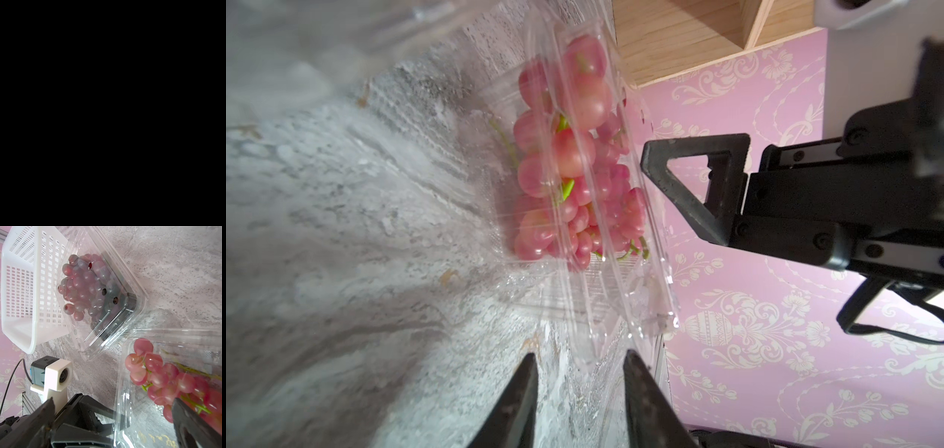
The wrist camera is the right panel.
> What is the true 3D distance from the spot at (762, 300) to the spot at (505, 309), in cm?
Around 59.5 centimetres.
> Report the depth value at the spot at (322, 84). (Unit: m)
I'd say 0.076 metres.
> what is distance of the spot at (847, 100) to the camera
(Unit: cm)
The camera is 13.0 centimetres from the spot at (847, 100).
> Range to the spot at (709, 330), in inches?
It's roughly 23.0 inches from the lens.
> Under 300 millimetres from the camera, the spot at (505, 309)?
yes
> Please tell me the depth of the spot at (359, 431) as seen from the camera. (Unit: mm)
It's roughly 75 millimetres from the lens.
